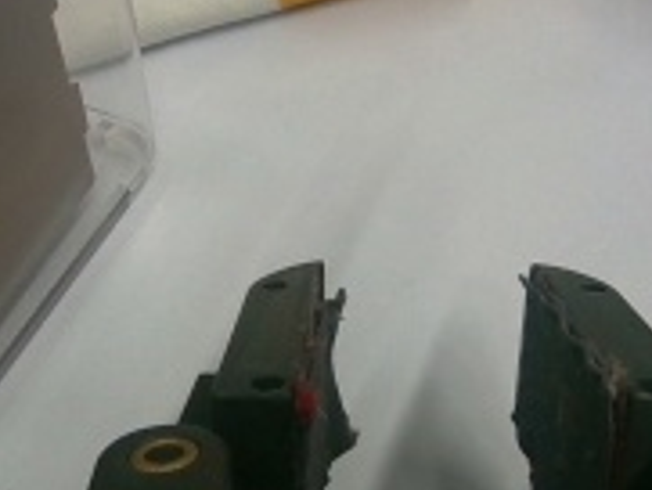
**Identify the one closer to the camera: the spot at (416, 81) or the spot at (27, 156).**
The spot at (27, 156).

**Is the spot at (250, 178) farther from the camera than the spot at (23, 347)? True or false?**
True.

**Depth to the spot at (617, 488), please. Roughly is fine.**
3 inches.

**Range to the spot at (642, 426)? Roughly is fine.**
3 inches.

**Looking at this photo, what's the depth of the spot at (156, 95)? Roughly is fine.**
6 inches.

